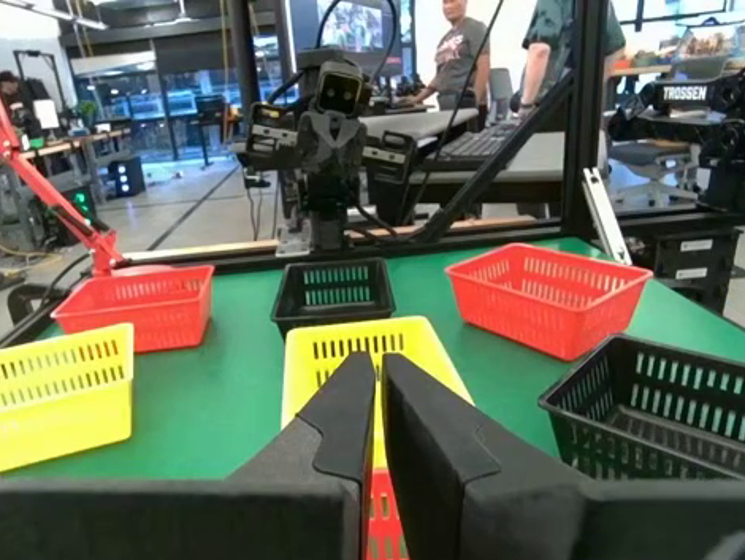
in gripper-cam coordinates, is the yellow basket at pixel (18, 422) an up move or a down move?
down
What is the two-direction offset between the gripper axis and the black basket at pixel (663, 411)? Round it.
right 22 cm, down 14 cm
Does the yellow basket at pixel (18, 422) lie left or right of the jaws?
left
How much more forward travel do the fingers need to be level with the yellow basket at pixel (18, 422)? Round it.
22 cm
